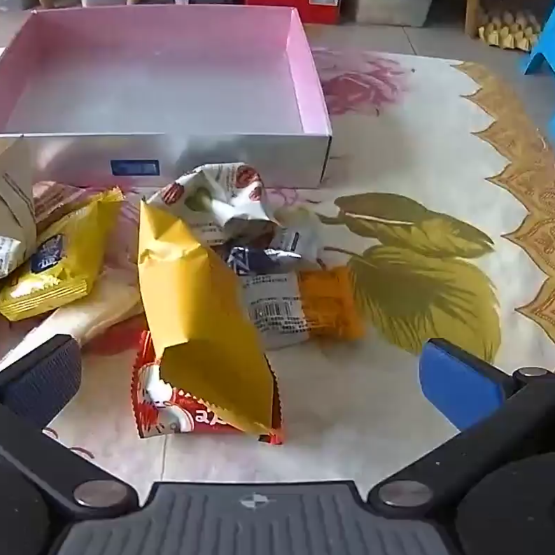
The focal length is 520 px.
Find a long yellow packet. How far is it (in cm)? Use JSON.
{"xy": [61, 273], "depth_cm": 25.0}
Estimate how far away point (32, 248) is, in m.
0.26
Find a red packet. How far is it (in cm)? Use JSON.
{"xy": [162, 409], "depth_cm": 23.1}
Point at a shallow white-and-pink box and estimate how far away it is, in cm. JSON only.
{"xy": [139, 96], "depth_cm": 42.1}
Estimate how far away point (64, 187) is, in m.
0.30
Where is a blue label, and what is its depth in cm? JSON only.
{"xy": [120, 166], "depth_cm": 33.2}
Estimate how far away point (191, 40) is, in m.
0.47
